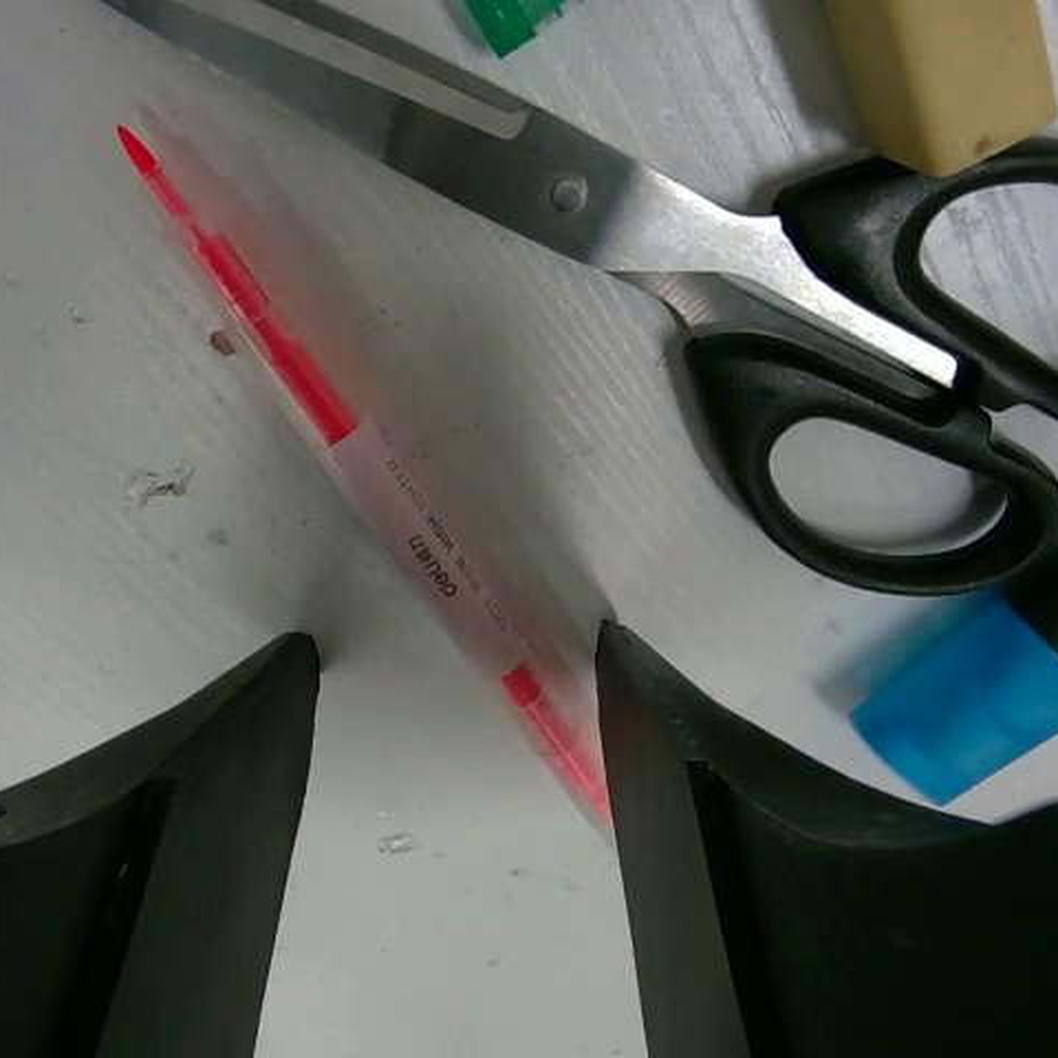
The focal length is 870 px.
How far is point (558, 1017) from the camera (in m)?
0.21
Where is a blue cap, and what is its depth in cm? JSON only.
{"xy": [990, 693], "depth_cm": 13.8}
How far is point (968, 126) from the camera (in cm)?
8.7
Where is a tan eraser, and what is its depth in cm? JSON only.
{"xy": [951, 76], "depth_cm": 8.4}
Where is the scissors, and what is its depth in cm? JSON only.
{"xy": [807, 307], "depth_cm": 11.3}
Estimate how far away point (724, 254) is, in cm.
11.2
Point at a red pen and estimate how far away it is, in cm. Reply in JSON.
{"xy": [362, 457], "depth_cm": 13.0}
